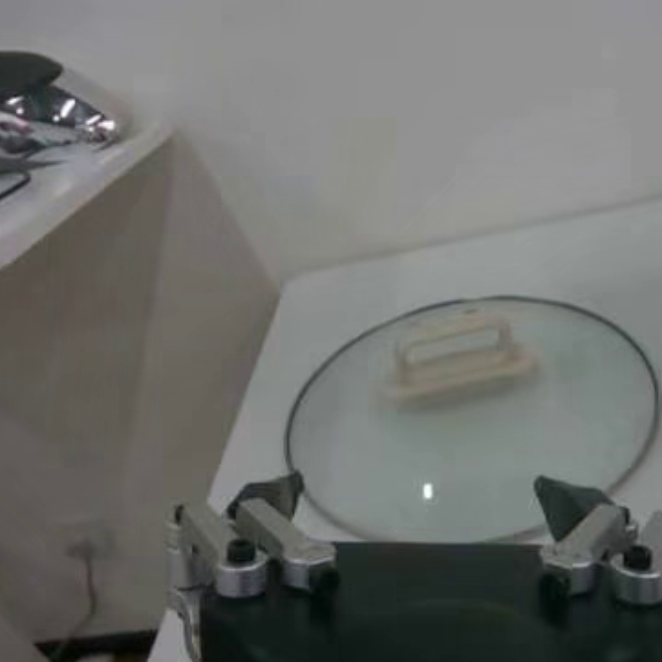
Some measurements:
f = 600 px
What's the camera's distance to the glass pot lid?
45.2 cm
